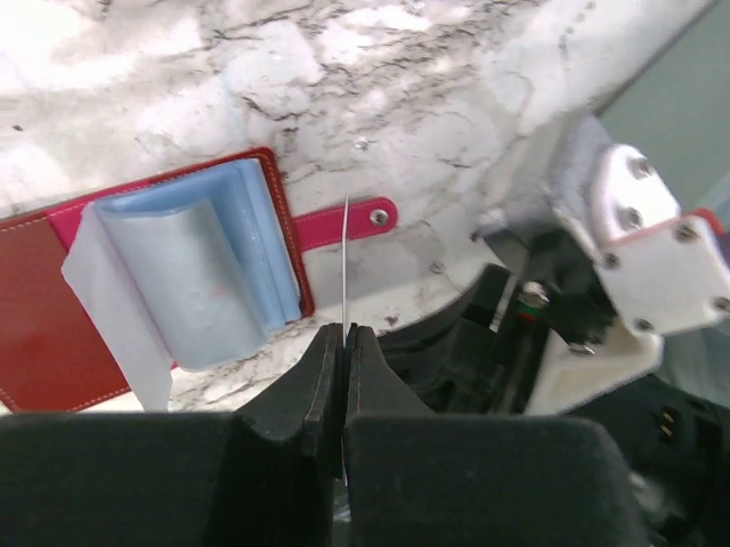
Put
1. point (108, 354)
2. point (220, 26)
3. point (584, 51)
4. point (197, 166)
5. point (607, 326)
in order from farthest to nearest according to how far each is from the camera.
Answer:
1. point (584, 51)
2. point (108, 354)
3. point (197, 166)
4. point (220, 26)
5. point (607, 326)

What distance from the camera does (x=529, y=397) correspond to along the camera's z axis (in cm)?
13.5

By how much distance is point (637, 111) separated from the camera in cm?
26.3

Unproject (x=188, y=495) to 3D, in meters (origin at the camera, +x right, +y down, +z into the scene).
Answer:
(-0.012, 0.015, 0.030)

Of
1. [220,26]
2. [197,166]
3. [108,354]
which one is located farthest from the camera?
[108,354]

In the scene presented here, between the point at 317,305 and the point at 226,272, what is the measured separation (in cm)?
7.5

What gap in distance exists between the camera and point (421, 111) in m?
0.240

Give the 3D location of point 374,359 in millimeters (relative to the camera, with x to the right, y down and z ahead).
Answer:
(1, 19, 108)

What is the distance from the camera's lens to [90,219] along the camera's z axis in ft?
0.617

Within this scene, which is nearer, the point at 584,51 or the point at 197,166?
the point at 197,166

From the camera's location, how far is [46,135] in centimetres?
18.0

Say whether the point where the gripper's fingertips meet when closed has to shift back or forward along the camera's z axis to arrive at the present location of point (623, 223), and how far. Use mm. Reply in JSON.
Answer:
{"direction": "back", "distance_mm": 50}

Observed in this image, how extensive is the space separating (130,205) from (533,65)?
0.743 feet

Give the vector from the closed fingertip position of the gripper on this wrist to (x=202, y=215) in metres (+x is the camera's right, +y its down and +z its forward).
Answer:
(-0.066, -0.046, 0.046)

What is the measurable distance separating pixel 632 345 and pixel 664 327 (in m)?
0.016

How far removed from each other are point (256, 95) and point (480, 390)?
16.1 cm

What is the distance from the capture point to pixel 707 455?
0.144 meters

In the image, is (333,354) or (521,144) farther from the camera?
(521,144)

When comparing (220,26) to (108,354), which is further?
(108,354)

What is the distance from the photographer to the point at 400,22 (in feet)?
0.703

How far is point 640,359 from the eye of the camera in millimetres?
114

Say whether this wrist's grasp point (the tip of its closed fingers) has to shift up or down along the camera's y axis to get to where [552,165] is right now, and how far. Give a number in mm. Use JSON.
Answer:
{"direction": "up", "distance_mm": 46}

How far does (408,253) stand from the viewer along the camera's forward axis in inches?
11.13

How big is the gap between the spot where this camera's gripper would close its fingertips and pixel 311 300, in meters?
0.122

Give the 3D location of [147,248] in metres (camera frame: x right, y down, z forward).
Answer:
(-0.098, -0.013, 0.198)

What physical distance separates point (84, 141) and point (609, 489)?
0.219 meters

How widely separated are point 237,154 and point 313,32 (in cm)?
6.5
